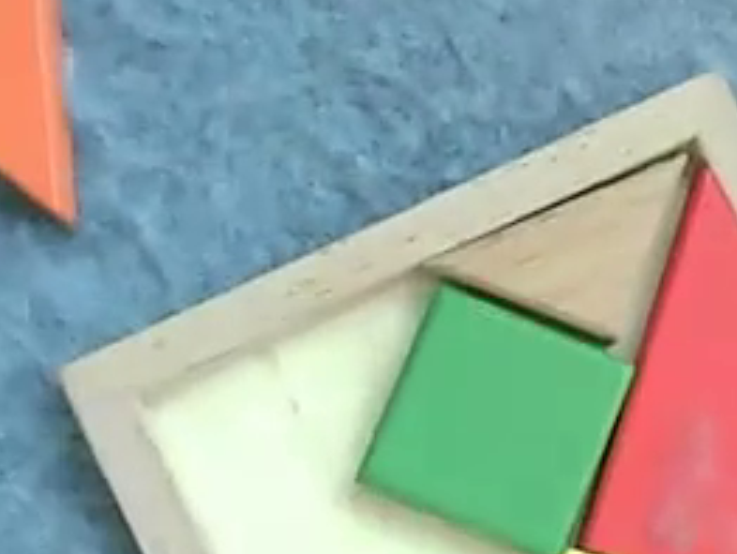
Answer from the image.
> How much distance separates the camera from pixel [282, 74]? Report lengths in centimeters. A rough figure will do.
22
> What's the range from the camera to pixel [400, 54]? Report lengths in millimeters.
225
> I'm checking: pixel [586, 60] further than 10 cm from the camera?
Yes
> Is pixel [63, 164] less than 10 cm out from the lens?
No
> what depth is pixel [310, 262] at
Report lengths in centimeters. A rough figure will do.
21
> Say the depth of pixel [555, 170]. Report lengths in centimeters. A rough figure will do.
21
